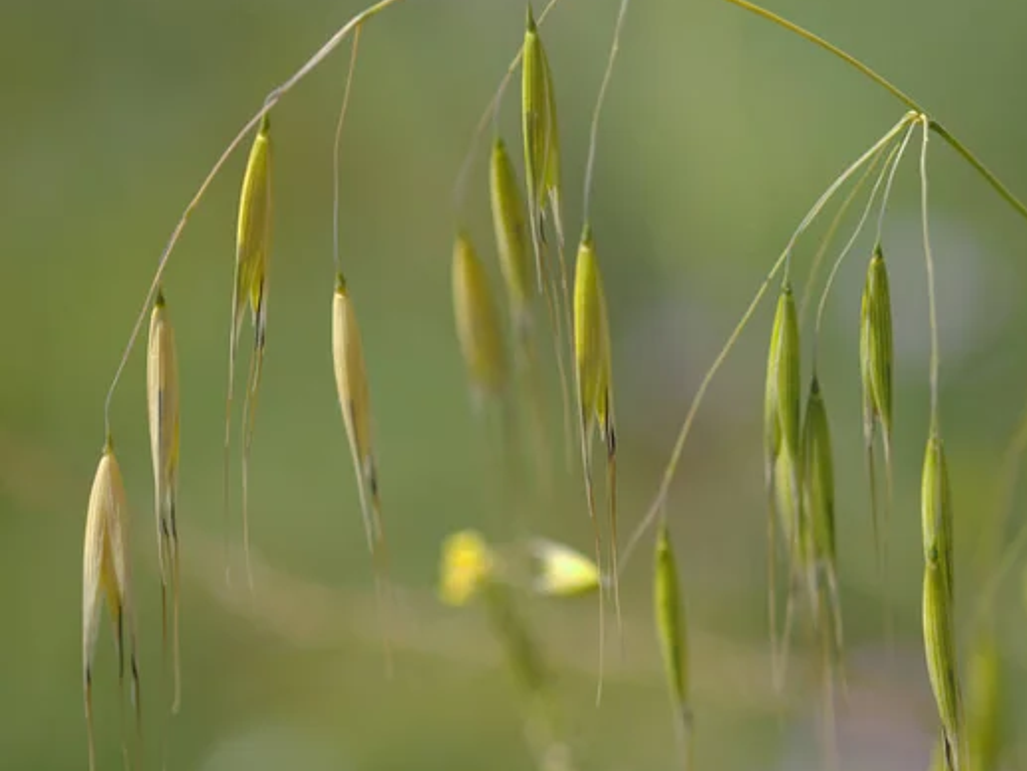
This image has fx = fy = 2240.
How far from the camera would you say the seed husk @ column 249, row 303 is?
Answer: About 22.3 centimeters
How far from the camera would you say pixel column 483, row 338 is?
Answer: About 25.7 centimeters
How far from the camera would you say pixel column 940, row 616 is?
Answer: About 21.7 centimeters
